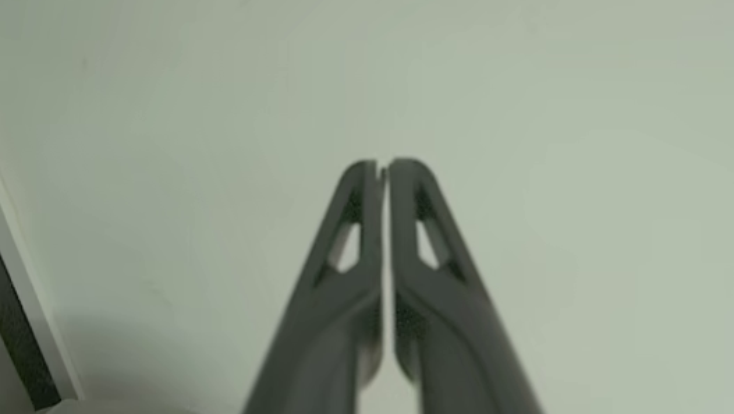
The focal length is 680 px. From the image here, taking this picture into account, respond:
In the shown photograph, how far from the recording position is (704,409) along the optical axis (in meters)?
0.87

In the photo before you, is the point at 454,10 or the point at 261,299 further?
the point at 261,299

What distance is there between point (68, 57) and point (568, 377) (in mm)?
667

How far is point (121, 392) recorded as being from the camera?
902 mm

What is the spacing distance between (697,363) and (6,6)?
2.756ft

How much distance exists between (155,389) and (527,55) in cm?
62.6

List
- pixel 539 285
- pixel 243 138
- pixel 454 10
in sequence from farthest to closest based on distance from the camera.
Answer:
pixel 539 285, pixel 243 138, pixel 454 10

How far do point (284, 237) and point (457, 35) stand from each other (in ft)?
0.95

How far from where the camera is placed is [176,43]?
61.3 cm

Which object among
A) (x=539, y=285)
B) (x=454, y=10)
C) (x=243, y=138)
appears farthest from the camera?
(x=539, y=285)

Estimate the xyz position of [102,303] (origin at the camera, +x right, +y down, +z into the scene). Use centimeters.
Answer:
(-30.9, 11.1, 81.3)

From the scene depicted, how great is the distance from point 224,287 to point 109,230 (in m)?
0.14

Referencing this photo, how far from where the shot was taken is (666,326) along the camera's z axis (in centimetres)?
79.3

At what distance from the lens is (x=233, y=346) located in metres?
0.84

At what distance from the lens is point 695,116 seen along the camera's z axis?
635mm

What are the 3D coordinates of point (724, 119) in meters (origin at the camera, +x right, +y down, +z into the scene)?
(0.342, -0.084, 0.635)

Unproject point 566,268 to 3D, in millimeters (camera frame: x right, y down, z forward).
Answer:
(218, 65, 750)

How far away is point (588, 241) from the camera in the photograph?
728mm

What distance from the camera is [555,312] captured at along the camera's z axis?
78.9 centimetres

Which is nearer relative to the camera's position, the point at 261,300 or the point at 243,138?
the point at 243,138

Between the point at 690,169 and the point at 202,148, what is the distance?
0.49 meters

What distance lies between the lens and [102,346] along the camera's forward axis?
85.5 cm
